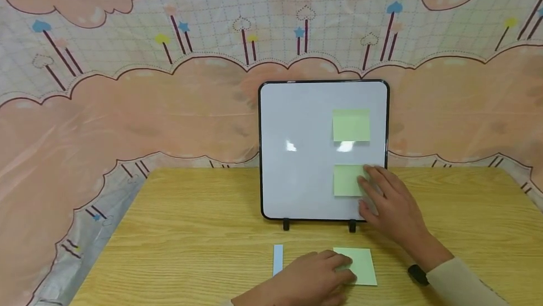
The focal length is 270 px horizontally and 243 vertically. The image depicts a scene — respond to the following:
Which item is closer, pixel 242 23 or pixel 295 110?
pixel 242 23

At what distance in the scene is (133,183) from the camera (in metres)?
0.773

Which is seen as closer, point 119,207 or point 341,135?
point 341,135

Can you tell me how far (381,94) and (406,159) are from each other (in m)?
0.272

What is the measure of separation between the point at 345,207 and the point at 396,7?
446 mm

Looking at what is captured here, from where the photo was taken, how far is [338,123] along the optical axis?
567 millimetres

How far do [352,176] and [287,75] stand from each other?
0.920ft

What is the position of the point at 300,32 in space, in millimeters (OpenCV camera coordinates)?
(53, -246, 475)

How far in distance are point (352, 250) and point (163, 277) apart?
389mm

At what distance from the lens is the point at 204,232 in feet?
2.112

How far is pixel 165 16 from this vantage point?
44.6cm

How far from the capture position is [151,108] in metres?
0.623

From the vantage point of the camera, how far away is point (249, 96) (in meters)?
0.589

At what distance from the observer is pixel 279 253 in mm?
585

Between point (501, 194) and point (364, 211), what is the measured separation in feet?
1.240

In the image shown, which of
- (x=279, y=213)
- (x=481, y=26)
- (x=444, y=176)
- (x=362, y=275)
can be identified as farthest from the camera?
(x=444, y=176)

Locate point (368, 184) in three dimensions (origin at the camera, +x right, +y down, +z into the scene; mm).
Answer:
(200, 70, 549)

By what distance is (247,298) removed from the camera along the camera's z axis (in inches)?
16.68

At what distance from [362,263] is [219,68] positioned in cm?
52.0

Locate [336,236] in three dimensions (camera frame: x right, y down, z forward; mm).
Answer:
(145, 204, 606)

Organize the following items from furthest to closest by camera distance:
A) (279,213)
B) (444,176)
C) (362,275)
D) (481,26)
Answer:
(444,176) > (279,213) > (362,275) > (481,26)

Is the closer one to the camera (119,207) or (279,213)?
(279,213)

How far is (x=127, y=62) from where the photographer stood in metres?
0.529
